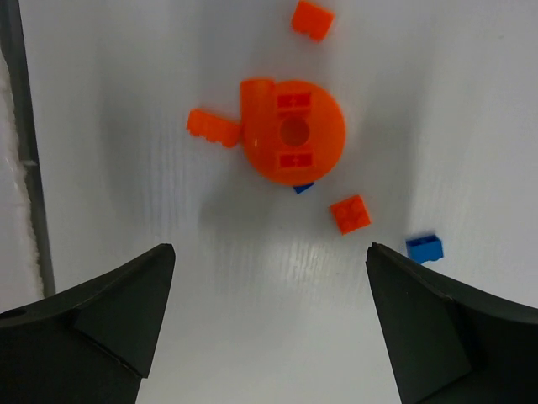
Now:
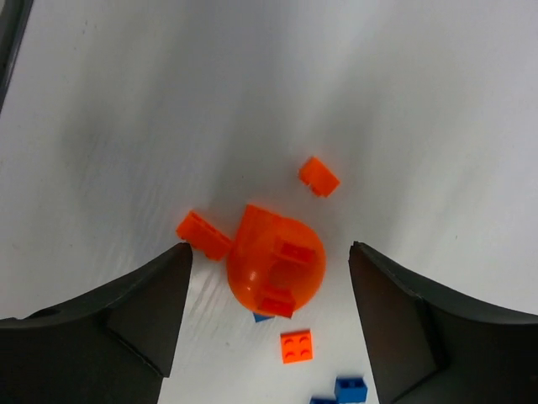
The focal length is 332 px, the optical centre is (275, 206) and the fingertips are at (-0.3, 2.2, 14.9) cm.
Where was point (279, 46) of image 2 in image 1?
out of view
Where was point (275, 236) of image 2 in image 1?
[273, 98]
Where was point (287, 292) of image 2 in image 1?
[301, 142]
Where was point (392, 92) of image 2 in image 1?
out of view
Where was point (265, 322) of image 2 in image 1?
[307, 193]
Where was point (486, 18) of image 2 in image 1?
out of view
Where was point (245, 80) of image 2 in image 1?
out of view
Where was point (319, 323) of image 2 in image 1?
[367, 187]
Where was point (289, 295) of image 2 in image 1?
[305, 144]
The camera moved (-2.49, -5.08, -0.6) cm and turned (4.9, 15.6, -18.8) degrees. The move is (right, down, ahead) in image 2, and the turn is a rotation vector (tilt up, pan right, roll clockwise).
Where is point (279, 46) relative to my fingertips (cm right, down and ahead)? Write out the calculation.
In image 1: out of view, so can't triangulate
Estimated depth ≈ 13.7 cm
Right of the camera = (x − centre x) × depth / focal length = (279 − 275) × 13.7 / 332 = 0.2 cm
Down from the camera = (y − centre y) × depth / focal length = (46 − 206) × 13.7 / 332 = -6.6 cm
From the fingertips = (right, down, depth) − fingertips = (0.2, -6.6, 13.7) − (-0.3, 2.2, 14.9) = (0.5, -8.8, -1.2) cm
If I closed now, would that point be between the fingertips? no
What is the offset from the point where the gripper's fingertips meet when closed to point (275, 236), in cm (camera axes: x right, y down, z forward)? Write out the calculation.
In image 1: (273, 98)
Lens distortion: small
With the camera's turn undone = (273, 98) rotated by (-4.9, -15.6, 18.8) degrees = (214, 116)
Shift in y = 116 − 236 = -120 px
Pixels from centre = 116 − 206 = -90 px
Depth = (focal length × move down − pixels from centre × move ahead) / shift = (332 × (-5.08) − (-90) × (-0.6)) / (-120) = (-1686.56 − 54) / (-120) = -1740.56 / (-120) = 14.5 cm
Right of the camera = (x − centre x) × depth / focal length = (275 − 275) × 14.5 / 332 = 0.0 cm
Down from the camera = (y − centre y) × depth / focal length = (236 − 206) × 14.5 / 332 = 1.3 cm
From the fingertips = (right, down, depth) − fingertips = (0.0, 1.3, 14.5) − (-0.3, 2.2, 14.9) = (0.3, -0.9, -0.4) cm
If I closed now, would that point be between the fingertips? yes
